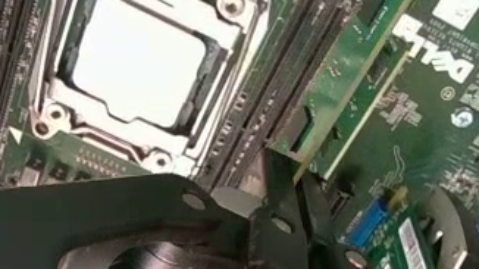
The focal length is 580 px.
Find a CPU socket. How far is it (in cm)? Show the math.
Position in the image: (150, 41)
Edges: (52, 0), (240, 86)
Size in the image = √((240 − 52)² + (86 − 0)²) = 207 px
Physical size ≈ 7.6 cm
Depth = focal length × physical size ÷ size in the image = 580 × 7.6 ÷ 207 = 21.3 cm
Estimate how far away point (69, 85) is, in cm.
22.7
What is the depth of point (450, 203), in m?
0.202
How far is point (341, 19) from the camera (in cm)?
20.7
